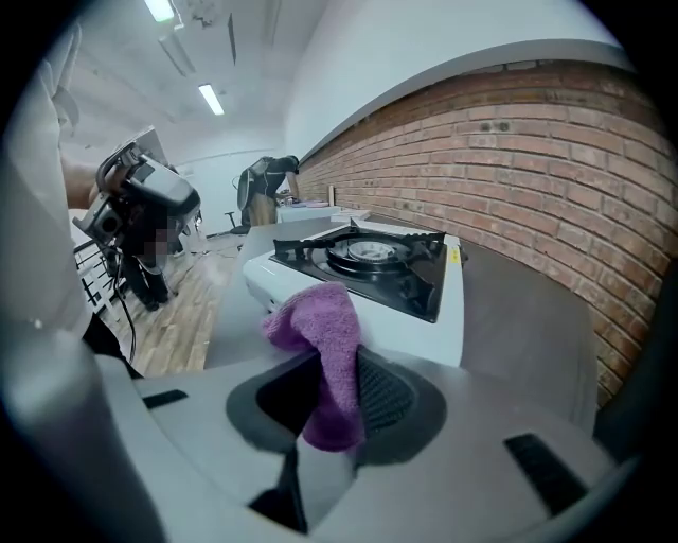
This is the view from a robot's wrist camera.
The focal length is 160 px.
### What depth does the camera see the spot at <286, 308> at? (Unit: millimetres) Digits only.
112

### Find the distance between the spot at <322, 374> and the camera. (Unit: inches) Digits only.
3.5

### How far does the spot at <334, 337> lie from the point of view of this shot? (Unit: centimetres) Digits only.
9.4

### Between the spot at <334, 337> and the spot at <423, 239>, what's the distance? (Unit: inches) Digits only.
8.8

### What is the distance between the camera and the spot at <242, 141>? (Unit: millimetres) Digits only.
2956

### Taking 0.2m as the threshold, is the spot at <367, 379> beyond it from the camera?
no

